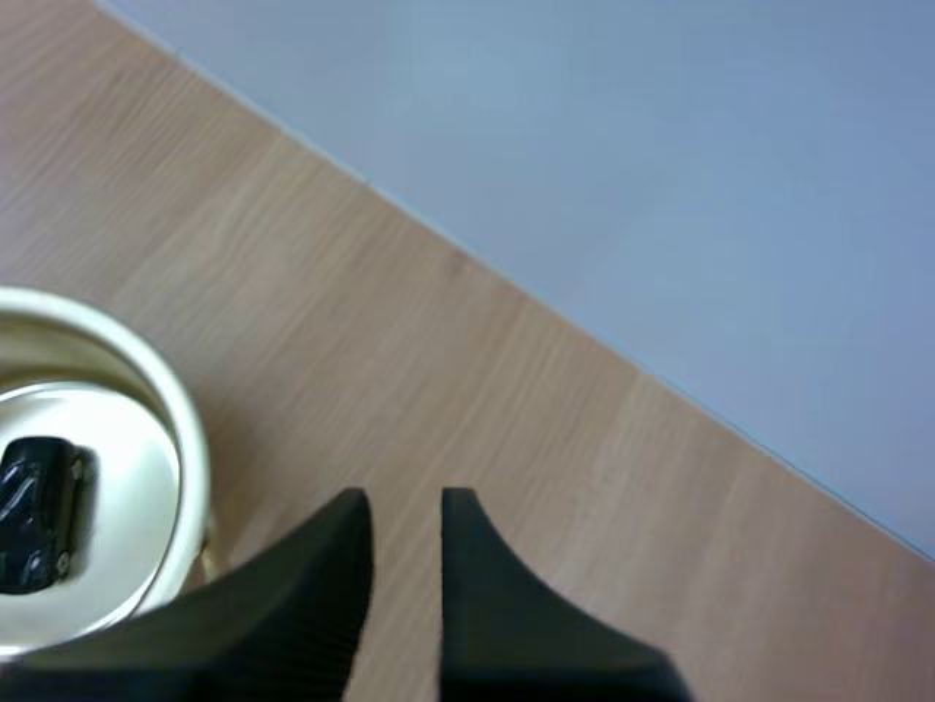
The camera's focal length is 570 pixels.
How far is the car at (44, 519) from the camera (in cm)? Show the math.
Physical span ≈ 6.4 cm
Endpoints: (44, 438), (44, 588)
Span in pixels = 588 - 438 = 150 px
Depth = focal length × physical span / span in pixels = 570 × 6.4 / 150 = 24.3 cm
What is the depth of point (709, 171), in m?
0.213
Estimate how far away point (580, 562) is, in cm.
31.0
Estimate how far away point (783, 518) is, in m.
0.344
